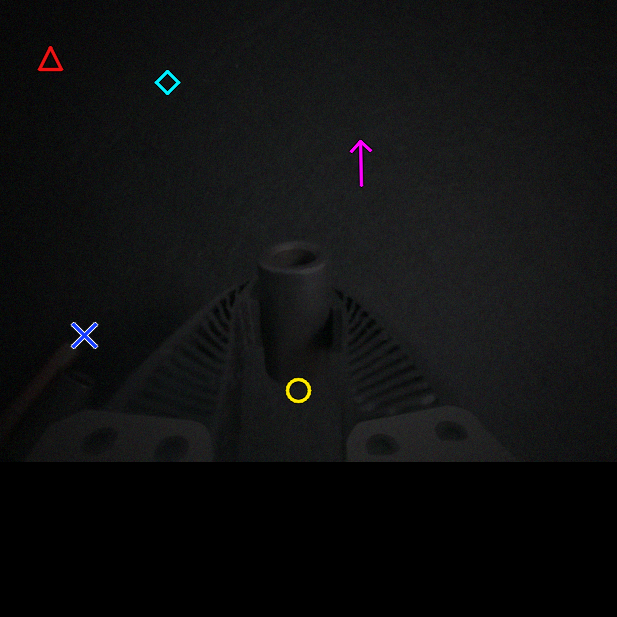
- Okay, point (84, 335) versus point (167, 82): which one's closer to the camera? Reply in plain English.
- Point (84, 335) is closest.
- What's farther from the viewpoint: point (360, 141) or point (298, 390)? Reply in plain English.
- Point (360, 141), by depth.
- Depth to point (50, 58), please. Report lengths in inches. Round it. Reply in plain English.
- The camera is 9 inches from point (50, 58).
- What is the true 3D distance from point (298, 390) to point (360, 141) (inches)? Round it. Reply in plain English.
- That's roughly 5 inches.
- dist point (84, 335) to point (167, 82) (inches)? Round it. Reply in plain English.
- That's roughly 5 inches.
